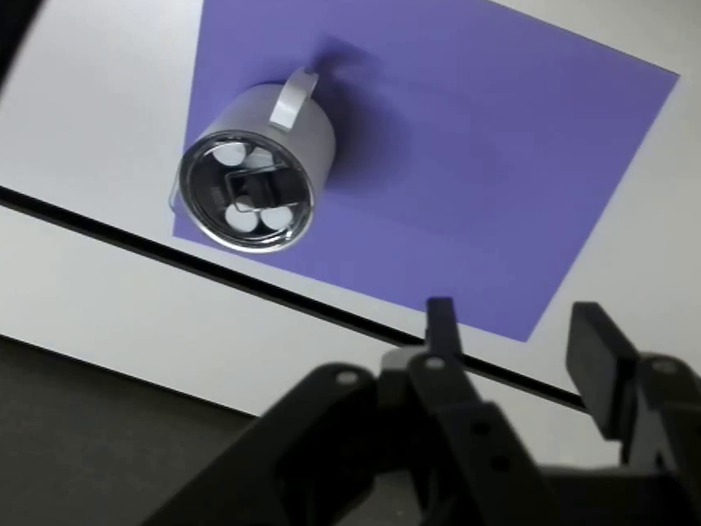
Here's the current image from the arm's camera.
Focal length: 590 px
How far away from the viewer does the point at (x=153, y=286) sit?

56 cm, roughly.

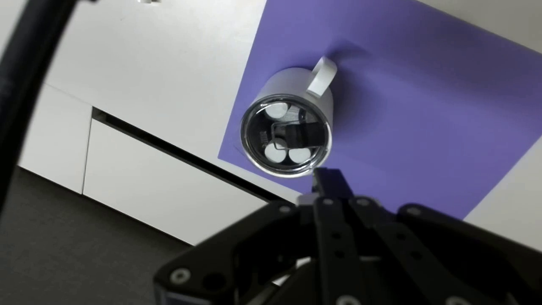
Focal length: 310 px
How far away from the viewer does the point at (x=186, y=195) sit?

47 cm, roughly.

